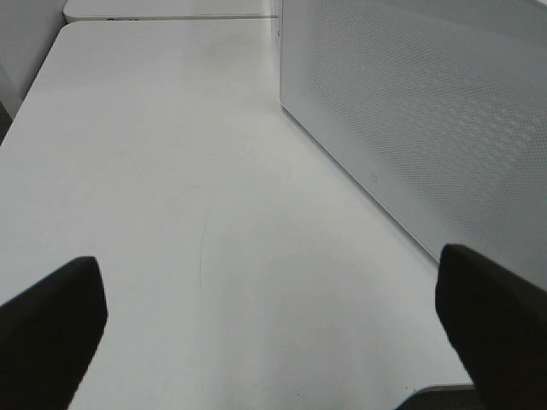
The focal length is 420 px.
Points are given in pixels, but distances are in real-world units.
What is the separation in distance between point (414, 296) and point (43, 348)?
0.348 meters

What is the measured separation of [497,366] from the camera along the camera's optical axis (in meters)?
0.095

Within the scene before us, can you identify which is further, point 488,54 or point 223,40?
point 223,40

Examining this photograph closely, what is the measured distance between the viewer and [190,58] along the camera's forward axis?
63.3 cm

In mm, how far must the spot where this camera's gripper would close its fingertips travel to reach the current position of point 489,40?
232

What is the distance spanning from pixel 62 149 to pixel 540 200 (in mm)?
489

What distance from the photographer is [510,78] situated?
26.2 centimetres

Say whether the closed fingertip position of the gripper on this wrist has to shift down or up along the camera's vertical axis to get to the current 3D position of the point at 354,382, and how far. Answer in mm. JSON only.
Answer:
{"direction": "down", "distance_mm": 124}

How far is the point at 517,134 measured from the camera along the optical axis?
274 millimetres

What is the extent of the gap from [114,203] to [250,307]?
19.1cm

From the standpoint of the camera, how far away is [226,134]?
52.5cm

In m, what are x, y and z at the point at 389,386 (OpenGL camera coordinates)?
(0.092, -0.158, -0.335)

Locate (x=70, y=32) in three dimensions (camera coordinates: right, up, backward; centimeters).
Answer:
(-32.2, 24.6, -68.2)

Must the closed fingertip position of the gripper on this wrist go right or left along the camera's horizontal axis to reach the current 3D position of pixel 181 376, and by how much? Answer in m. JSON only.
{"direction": "left", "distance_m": 0.072}

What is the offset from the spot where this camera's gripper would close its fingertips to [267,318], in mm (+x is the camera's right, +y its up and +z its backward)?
(-3, -84, -251)

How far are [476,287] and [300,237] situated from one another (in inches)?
12.82

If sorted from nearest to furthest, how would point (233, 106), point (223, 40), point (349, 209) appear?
point (349, 209)
point (233, 106)
point (223, 40)

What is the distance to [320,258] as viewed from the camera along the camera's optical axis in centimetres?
41.0

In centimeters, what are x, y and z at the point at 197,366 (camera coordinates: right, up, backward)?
(-6.1, -14.7, -34.6)

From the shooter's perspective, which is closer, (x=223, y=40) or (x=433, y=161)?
(x=433, y=161)

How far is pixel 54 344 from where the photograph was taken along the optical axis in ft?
0.315

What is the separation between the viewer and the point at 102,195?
463 millimetres

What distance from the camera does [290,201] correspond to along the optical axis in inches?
17.94

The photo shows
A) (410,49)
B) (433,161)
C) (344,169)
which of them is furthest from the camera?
(344,169)

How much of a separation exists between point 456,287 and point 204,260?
322 millimetres

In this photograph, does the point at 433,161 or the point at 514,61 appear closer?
the point at 514,61

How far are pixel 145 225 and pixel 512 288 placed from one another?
1.282ft
